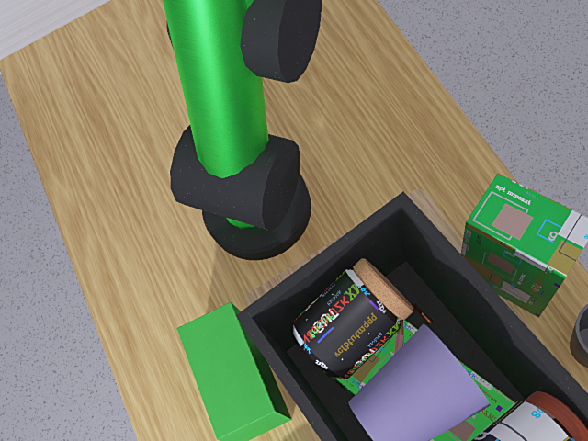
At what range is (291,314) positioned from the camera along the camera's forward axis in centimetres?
66.8

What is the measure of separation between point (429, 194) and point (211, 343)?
32.4 cm

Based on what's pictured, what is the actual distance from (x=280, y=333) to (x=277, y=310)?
0.070 meters

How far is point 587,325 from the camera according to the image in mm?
696

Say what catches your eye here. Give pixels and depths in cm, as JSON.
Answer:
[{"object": "cup", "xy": [417, 392], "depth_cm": 54.2}, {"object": "box", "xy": [524, 243], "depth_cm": 59.6}, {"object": "jar", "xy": [351, 320], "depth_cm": 57.9}]

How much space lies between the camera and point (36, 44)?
101.8cm

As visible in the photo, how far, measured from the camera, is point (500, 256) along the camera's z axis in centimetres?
63.5

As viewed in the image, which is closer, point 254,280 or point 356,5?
point 254,280

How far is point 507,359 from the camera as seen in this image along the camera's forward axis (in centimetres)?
64.3

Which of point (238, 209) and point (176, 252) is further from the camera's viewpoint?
point (176, 252)

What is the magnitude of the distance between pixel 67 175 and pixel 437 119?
20.35 inches

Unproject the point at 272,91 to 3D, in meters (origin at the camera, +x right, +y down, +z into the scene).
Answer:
(-0.030, -0.180, 0.902)

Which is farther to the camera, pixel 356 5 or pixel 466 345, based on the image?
pixel 356 5

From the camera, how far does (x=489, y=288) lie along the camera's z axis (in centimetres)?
57.4

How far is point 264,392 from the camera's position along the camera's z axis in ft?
2.154

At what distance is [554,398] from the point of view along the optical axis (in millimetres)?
545

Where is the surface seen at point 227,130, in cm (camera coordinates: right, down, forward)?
(-6.6, -8.8, 63.5)

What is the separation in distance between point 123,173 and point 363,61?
36.7 cm
